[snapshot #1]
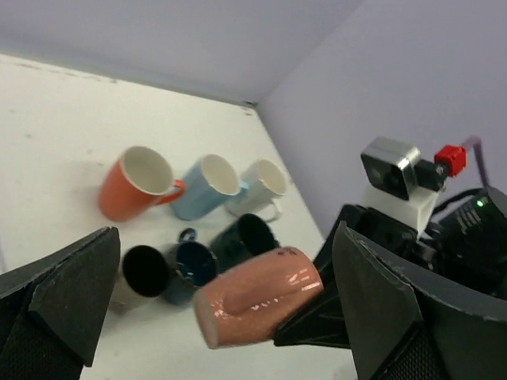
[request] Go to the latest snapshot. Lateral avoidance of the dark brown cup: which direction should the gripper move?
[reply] right
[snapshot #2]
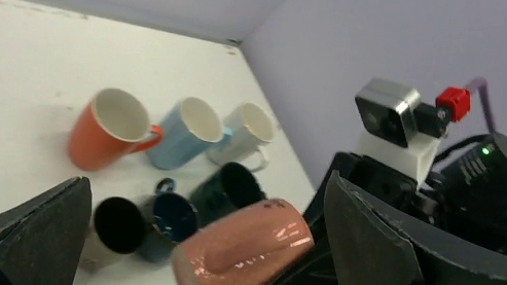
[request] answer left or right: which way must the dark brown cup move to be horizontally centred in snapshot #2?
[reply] right
